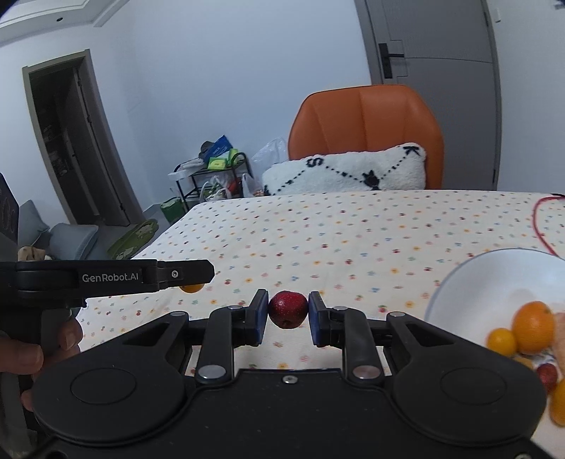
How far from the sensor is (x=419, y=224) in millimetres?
316

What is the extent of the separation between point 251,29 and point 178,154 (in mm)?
1299

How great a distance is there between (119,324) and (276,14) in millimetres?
1887

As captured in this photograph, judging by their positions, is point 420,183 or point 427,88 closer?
point 420,183

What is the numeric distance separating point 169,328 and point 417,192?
41.2 cm

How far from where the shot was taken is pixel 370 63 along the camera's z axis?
1330 mm

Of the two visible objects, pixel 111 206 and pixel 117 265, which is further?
pixel 111 206

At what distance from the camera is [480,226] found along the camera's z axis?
0.916ft

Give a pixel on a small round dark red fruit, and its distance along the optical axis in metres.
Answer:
[288, 309], 0.118 metres

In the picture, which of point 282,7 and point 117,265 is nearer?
point 117,265

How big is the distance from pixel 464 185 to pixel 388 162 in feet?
4.26

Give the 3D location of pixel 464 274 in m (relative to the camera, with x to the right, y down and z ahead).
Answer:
(0.144, 0.034, 0.182)

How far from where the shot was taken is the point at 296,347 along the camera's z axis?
8.14 inches

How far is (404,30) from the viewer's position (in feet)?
3.69

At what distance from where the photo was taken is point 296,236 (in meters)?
0.36

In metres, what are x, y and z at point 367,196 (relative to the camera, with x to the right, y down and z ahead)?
(0.125, -0.059, 0.412)

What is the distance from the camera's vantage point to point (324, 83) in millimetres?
1516

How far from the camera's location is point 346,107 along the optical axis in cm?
76.3
